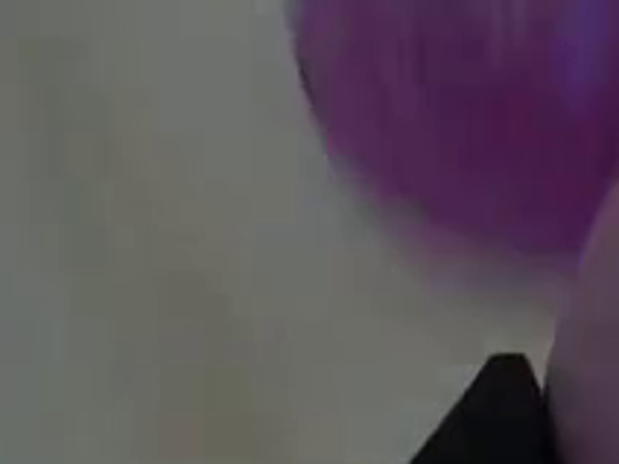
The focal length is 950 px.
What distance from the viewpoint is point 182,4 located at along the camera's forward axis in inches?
9.95

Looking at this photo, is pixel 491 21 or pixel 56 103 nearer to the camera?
pixel 491 21

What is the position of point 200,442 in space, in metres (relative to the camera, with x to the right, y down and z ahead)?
(-0.030, 0.059, 0.270)

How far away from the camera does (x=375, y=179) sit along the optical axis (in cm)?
24.5

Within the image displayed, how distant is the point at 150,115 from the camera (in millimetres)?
259

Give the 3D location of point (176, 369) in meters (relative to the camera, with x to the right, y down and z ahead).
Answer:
(-0.036, 0.038, 0.269)

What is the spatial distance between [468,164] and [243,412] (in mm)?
93

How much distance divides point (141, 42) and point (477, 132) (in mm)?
92

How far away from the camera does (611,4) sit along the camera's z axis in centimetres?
22.2

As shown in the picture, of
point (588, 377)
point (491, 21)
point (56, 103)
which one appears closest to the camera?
point (588, 377)

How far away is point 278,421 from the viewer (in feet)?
0.864

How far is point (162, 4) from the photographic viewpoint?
254 millimetres

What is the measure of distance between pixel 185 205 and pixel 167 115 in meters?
0.024

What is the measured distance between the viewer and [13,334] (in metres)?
0.280

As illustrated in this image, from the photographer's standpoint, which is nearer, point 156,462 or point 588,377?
point 588,377

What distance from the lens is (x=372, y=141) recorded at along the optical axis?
24.3cm

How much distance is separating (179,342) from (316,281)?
0.043 m

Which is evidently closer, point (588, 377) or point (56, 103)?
point (588, 377)

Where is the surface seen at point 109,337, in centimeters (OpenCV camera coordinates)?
(-5.4, 2.9, 27.2)

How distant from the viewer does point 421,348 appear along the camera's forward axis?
9.83 inches

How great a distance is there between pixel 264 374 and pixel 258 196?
0.160 feet

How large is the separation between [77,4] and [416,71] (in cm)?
9.2

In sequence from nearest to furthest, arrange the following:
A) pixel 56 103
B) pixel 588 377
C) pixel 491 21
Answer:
1. pixel 588 377
2. pixel 491 21
3. pixel 56 103
